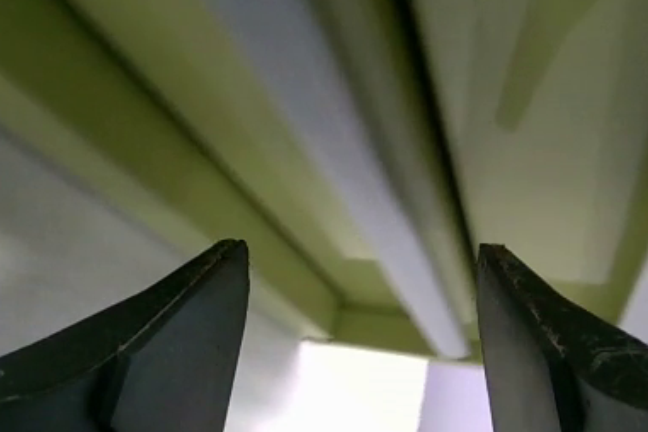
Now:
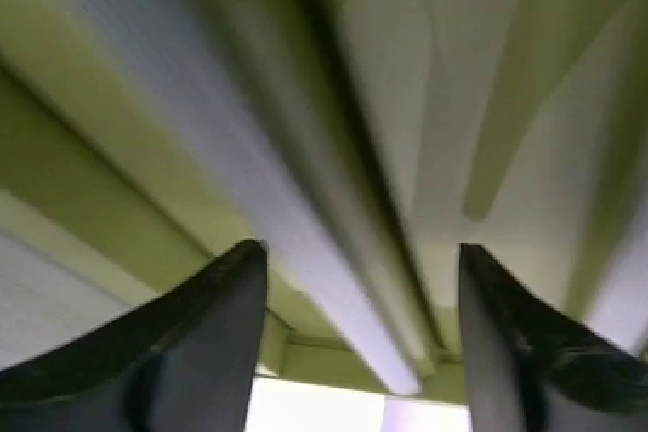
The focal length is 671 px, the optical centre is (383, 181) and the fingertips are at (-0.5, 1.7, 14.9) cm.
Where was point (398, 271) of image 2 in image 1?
[455, 236]
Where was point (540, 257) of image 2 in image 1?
[593, 217]
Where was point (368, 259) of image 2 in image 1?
[428, 223]
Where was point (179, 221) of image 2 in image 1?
[251, 187]
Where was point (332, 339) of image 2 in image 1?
[387, 301]
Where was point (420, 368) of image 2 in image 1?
[469, 332]
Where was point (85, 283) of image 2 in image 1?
[156, 240]
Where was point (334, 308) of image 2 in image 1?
[393, 264]
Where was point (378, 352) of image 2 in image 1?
[431, 315]
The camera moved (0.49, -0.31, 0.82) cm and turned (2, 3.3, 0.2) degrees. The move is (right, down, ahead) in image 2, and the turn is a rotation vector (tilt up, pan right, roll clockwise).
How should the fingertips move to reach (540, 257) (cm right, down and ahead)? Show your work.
In image 1: (593, 217)
Lens distortion: small
Corrected for the turn = (593, 217) rotated by (-2, -3.3, -0.2) degrees = (552, 239)
Shift in y = 239 − 257 = -18 px
Pixels from centre = 239 − 181 = 58 px
Depth = (focal length × move down − pixels from centre × move ahead) ÷ shift = (671 × (-0.31) − 58 × 0.82) ÷ (-18) = (-208.01 − 47.56) ÷ (-18) = -255.57 ÷ (-18) = 14.2 cm
Right of the camera = (x − centre x) × depth ÷ focal length = (540 − 383) × 14.2 ÷ 671 = 3.3 cm
Down from the camera = (y − centre y) × depth ÷ focal length = (257 − 181) × 14.2 ÷ 671 = 1.6 cm
Offset = (right, down, depth) − fingertips = (3.3, 1.6, 14.2) − (-0.5, 1.7, 14.9) = (3.8, -0.1, -0.7) cm
Is that point where the fingertips would close? maybe
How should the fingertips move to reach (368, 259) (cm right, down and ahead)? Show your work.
In image 1: (428, 223)
Lens distortion: small
Corrected for the turn = (428, 223) rotated by (-2, -3.3, -0.2) degrees = (390, 246)
Shift in x = 390 − 368 = 22 px
Pixels from centre = 390 − 383 = 7 px
Depth = (focal length × move right − pixels from centre × move ahead) ÷ shift = (671 × 0.49 − 7 × 0.82) ÷ 22 = (328.79 − 5.74) ÷ 22 = 323.05 ÷ 22 = 14.7 cm
Right of the camera = (x − centre x) × depth ÷ focal length = (368 − 383) × 14.7 ÷ 671 = -0.3 cm
Down from the camera = (y − centre y) × depth ÷ focal length = (259 − 181) × 14.7 ÷ 671 = 1.7 cm
Offset = (right, down, depth) − fingertips = (-0.3, 1.7, 14.7) − (-0.5, 1.7, 14.9) = (0.2, 0.0, -0.2) cm
Is that point where the fingertips would close? yes
